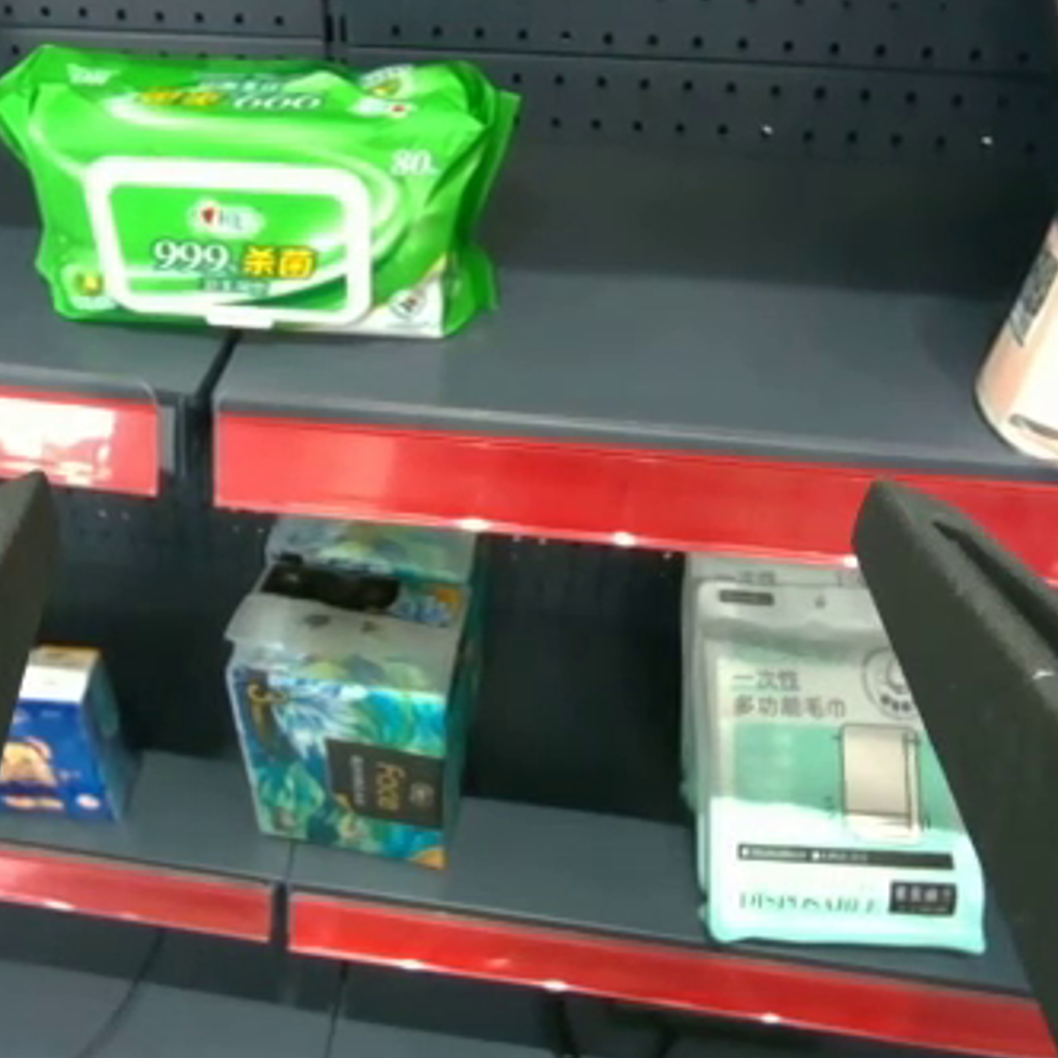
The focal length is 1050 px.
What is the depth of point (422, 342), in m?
0.465
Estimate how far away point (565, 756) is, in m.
0.773
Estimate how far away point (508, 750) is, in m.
0.774
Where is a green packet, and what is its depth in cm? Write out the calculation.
Pixel: (262, 189)
Edges: (35, 181), (481, 202)
Size in the image = sqrt((481 - 35)^2 + (202 - 181)^2) = 446 px
Real size: about 18.3 cm
Depth = focal length * real size / size in the image = 1050 * 18.3 / 446 = 43.1 cm
